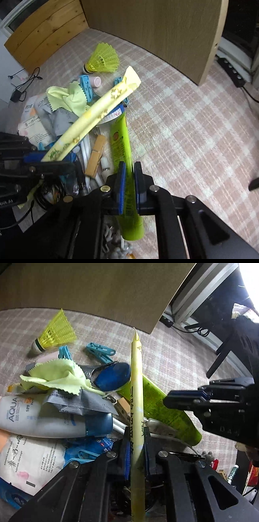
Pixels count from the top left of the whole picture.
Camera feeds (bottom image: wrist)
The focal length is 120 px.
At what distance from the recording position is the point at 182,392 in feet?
0.46

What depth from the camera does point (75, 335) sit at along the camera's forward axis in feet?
0.59

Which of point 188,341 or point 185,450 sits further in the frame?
point 188,341

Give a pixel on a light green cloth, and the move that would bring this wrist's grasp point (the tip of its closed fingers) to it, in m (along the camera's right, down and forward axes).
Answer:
(58, 376), offset (-0.082, -0.057, -0.018)

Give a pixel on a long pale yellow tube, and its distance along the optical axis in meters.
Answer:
(137,390), 0.111 meters

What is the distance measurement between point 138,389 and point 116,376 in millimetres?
57

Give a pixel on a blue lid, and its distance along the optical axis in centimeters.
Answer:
(113,376), 15.9 centimeters

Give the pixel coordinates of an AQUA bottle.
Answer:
(40, 416)

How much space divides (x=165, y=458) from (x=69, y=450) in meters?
0.10

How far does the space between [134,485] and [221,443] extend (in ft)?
0.81

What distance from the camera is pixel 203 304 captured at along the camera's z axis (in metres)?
0.24

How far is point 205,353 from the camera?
293mm

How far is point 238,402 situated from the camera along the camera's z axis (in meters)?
0.08

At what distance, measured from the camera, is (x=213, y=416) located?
0.10 meters

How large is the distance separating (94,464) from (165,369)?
0.20m

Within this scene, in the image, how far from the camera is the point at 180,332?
0.932ft

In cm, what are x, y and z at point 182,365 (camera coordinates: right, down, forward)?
(11.1, -5.8, 23.7)

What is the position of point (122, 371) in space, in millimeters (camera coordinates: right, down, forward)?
(-10, -29, 162)

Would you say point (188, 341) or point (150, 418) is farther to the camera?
point (188, 341)

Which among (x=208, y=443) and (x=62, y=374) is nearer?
(x=62, y=374)

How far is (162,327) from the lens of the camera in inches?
10.34
